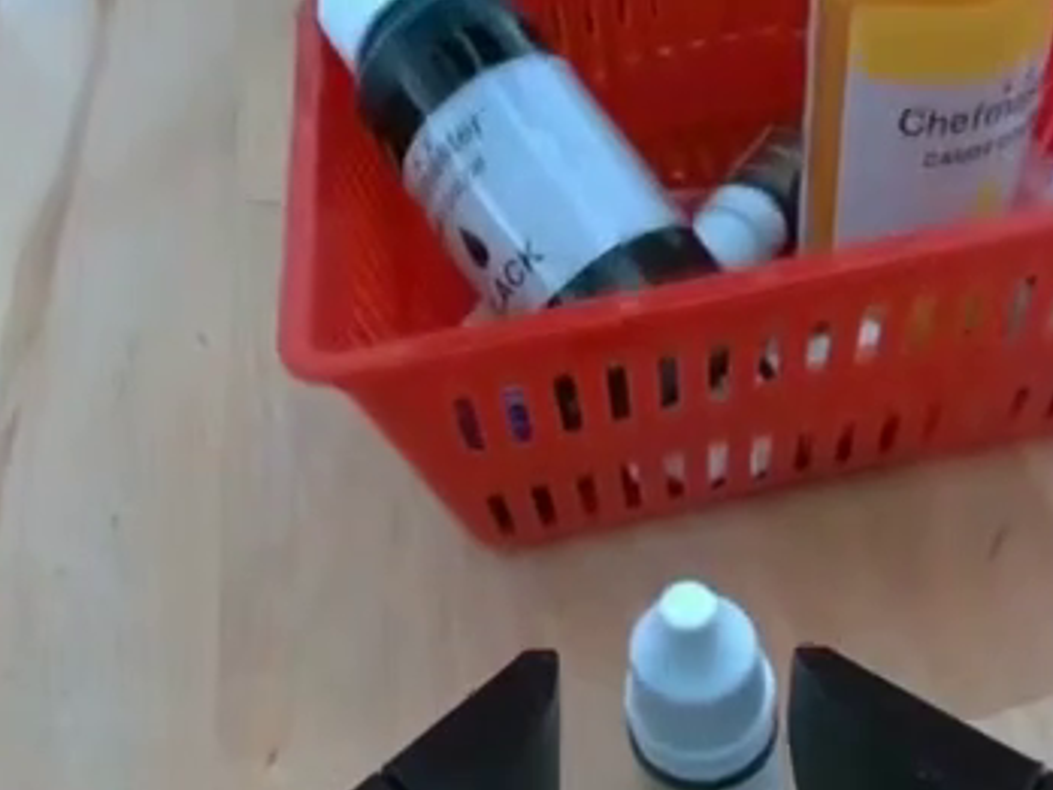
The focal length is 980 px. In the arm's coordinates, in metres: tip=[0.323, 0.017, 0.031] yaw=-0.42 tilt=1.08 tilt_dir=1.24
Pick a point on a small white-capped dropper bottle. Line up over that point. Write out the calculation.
Small white-capped dropper bottle: at (700, 721)
Where the gripper would land: (673, 688)
Error right in the image ≈ 0.003 m
Error up in the image ≈ -0.003 m
Image right, in the arm's axes = (cos(yaw), sin(yaw)) = (cos(-0.42), sin(-0.42)) = (0.913, -0.408)
Image up, in the arm's axes = (-sin(yaw), cos(yaw)) = (0.408, 0.913)
Move = error right × image right + error up × image up = 0.003 × (0.913, -0.408) + (-0.003) × (0.408, 0.913) = (0.002, -0.004) m
Goal = tip + move = (0.323, 0.017) + (0.002, -0.004) = (0.325, 0.013) m
Distance to move = √(0.002² + (-0.004)²) = 0.004 m
Lined up before the move (within 0.02 m)? 0.004 < 0.02, so yes
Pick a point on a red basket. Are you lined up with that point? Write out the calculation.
Red basket: at (875, 304)
Where the gripper would land: (673, 688)
Error right in the image ≈ 0.030 m
Error up in the image ≈ 0.046 m
Image right, in the arm's axes = (cos(yaw), sin(yaw)) = (cos(-0.42), sin(-0.42)) = (0.913, -0.408)
Image up, in the arm's axes = (-sin(yaw), cos(yaw)) = (0.408, 0.913)
Move = error right × image right + error up × image up = 0.030 × (0.913, -0.408) + 0.046 × (0.408, 0.913) = (0.046, 0.030) m
Goal = tip + move = (0.323, 0.017) + (0.046, 0.030) = (0.369, 0.047) m
Distance to move = √(0.046² + 0.030²) = 0.055 m
Lined up (within 0.02 m)? 0.055 ≥ 0.02, so no
